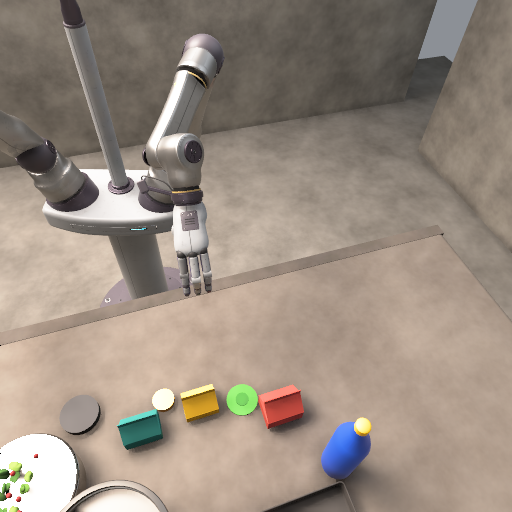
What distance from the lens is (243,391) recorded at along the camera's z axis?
3.377ft

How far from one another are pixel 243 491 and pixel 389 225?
6.323ft

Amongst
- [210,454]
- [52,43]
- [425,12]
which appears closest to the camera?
[210,454]

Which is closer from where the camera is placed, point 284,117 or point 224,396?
point 224,396

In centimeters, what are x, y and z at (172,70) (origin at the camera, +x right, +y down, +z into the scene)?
(-51.9, -115.4, 259.2)

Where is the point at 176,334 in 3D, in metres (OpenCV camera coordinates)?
(-0.215, 0.212, 1.128)

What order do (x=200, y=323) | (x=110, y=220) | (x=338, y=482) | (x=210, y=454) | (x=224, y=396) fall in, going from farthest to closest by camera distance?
(x=110, y=220) → (x=200, y=323) → (x=224, y=396) → (x=210, y=454) → (x=338, y=482)

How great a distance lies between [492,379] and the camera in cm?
107.5

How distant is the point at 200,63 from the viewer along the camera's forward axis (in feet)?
2.934

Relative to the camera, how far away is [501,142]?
7.493 ft

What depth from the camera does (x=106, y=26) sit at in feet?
7.522

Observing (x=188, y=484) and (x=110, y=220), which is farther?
(x=110, y=220)

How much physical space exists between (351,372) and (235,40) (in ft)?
7.382

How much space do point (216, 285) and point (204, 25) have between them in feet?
6.235

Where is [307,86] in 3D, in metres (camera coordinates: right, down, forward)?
(0.369, -1.216, 2.989)

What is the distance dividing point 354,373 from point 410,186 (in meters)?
1.968

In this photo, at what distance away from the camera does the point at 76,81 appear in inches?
96.81

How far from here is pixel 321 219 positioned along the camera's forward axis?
2.509 meters

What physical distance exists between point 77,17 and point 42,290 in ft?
4.922

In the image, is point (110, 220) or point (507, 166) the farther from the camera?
point (507, 166)

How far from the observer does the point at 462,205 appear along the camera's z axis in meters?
2.626

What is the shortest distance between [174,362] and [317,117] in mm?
2598

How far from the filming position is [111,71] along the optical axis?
248.0 centimetres
